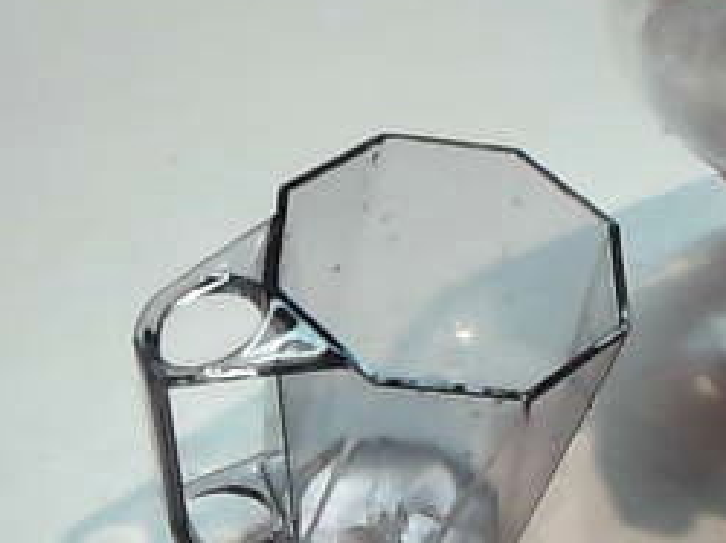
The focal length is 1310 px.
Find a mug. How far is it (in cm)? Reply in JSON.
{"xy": [431, 283], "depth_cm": 32.3}
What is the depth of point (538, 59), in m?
0.51
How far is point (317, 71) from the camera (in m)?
0.48
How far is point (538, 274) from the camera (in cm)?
31.1
